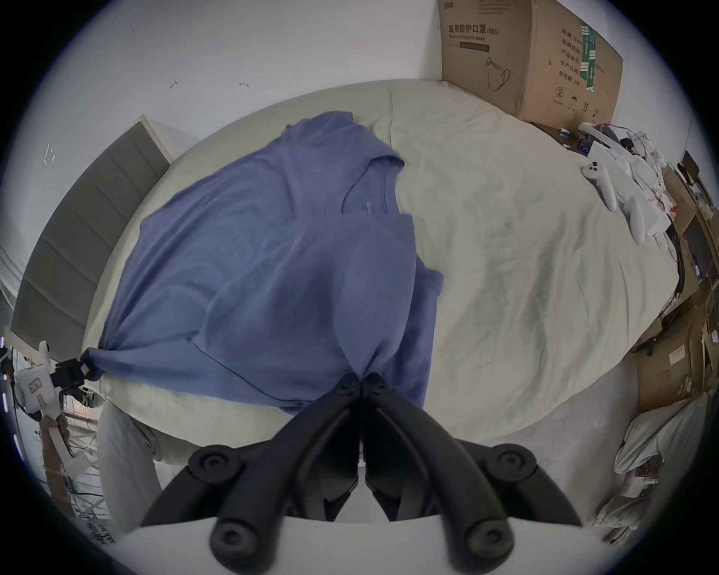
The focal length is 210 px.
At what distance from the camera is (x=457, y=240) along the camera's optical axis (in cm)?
19.6

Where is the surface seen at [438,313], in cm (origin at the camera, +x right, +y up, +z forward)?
(6.5, -2.1, 16.7)

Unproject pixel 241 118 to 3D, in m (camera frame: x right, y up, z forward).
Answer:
(-0.560, 0.807, 0.697)

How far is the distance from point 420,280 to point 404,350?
6.0 centimetres

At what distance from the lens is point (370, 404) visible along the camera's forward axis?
79 millimetres

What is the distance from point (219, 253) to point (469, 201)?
32.3 cm

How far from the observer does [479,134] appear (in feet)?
0.993

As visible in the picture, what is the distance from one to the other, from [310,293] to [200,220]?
285mm

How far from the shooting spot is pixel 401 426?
62 mm

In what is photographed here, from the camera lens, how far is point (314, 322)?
0.566 feet

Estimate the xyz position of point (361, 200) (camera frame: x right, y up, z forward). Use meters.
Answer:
(0.003, 0.103, 0.237)

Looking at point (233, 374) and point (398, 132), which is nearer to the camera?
point (233, 374)

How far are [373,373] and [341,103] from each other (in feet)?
2.321

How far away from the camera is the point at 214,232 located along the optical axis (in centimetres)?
26.7

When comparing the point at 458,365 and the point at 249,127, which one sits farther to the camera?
the point at 249,127

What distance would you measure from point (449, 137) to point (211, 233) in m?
0.429

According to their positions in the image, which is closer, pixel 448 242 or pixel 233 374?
pixel 233 374

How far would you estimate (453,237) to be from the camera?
7.81 inches

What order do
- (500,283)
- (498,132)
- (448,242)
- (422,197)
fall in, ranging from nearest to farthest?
(500,283) < (448,242) < (422,197) < (498,132)

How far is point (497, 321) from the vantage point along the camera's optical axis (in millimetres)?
155

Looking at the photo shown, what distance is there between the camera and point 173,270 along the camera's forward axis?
248mm

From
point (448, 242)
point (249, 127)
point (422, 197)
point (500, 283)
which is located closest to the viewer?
point (500, 283)

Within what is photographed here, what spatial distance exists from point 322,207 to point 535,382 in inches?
11.36
